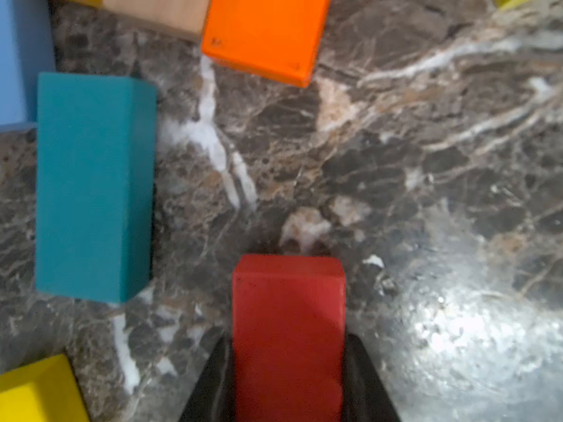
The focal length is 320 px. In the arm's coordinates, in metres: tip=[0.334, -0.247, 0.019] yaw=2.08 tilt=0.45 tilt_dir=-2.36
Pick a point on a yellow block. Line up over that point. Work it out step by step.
Yellow block: at (23, 417)
Going straight down, the gripper lands at: (280, 349)
Gap right in the picture ~ -0.078 m
Gap up in the picture ~ -0.021 m
Picture right, in the arm's axes = (cos(yaw), sin(yaw)) = (cos(2.08), sin(2.08)) = (-0.487, 0.873)
Picture up, in the arm's axes = (-sin(yaw), cos(yaw)) = (-0.873, -0.487)
Move = gap right * picture right + gap up * picture up = -0.078 * (-0.487, 0.873) + (-0.021) * (-0.873, -0.487) = (0.056, -0.058) m
Target = tip + move = (0.334, -0.247) + (0.056, -0.058) = (0.390, -0.305) m
Distance to move = sqrt(0.056**2 + (-0.058)**2) = 0.081 m
Lined up before the move (within 0.02 m)? 0.081 >= 0.02, so no
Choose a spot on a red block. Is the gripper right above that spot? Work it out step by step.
Red block: at (286, 290)
Going straight down, the gripper lands at: (280, 349)
Gap right in the picture ~ 0.003 m
Gap up in the picture ~ 0.022 m
Picture right, in the arm's axes = (cos(yaw), sin(yaw)) = (cos(2.08), sin(2.08)) = (-0.487, 0.873)
Picture up, in the arm's axes = (-sin(yaw), cos(yaw)) = (-0.873, -0.487)
Move = gap right * picture right + gap up * picture up = 0.003 * (-0.487, 0.873) + 0.022 * (-0.873, -0.487) = (-0.021, -0.008) m
Target = tip + move = (0.334, -0.247) + (-0.021, -0.008) = (0.313, -0.255) m
Distance to move = sqrt((-0.021)**2 + (-0.008)**2) = 0.022 m
Lined up (within 0.02 m)? 0.022 >= 0.02, so no
